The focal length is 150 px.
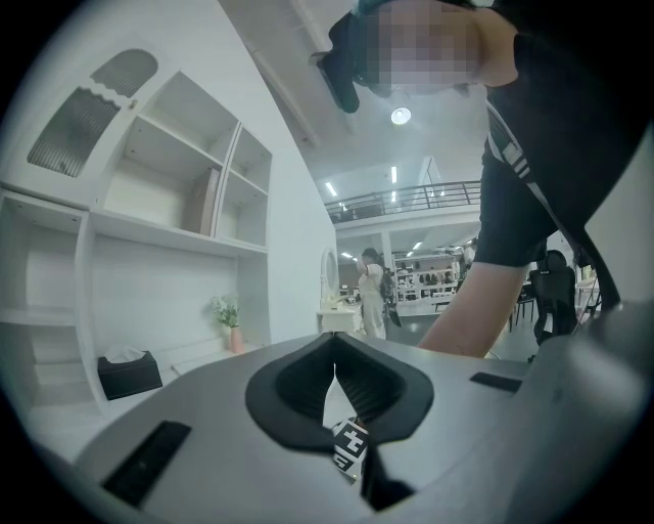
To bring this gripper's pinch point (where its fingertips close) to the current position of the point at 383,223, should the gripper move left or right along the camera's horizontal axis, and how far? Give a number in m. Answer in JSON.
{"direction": "right", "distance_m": 1.620}

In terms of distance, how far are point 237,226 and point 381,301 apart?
187.8 centimetres

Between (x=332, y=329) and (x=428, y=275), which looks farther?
(x=428, y=275)

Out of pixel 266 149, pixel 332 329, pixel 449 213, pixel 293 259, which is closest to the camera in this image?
pixel 266 149

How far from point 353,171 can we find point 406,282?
4.102 metres

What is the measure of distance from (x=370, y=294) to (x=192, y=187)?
2060mm

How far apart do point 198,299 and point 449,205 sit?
5.797 metres

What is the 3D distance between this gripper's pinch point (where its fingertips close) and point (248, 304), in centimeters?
82.1

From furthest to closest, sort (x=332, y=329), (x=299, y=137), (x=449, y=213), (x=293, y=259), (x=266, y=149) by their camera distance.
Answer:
(x=299, y=137) > (x=449, y=213) > (x=332, y=329) > (x=293, y=259) > (x=266, y=149)

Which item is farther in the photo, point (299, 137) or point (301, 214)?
point (299, 137)

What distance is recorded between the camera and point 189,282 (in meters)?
0.560

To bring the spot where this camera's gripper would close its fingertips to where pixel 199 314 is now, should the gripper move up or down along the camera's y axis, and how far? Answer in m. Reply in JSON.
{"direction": "down", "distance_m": 0.208}

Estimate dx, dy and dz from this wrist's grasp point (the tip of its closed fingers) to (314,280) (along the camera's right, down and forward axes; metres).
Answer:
(-0.193, 0.207, 1.763)

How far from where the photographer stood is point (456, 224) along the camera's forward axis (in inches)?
141.23

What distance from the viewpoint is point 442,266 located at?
13.786ft

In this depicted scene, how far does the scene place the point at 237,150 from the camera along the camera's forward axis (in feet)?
2.439

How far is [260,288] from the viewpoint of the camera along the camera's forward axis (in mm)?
752

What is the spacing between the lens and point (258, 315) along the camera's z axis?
0.742 metres

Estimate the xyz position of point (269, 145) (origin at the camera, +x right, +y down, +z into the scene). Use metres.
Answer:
(-0.581, -1.104, 1.239)

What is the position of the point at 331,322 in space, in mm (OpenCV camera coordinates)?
(27, 736, 1717)

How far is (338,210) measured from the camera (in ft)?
16.896

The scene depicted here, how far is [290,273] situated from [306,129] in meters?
5.002

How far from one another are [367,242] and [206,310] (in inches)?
185.49

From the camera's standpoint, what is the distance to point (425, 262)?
14.580 feet

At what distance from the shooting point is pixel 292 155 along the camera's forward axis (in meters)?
1.715

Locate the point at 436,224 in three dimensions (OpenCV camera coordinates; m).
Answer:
(3.045, -0.995, 3.801)
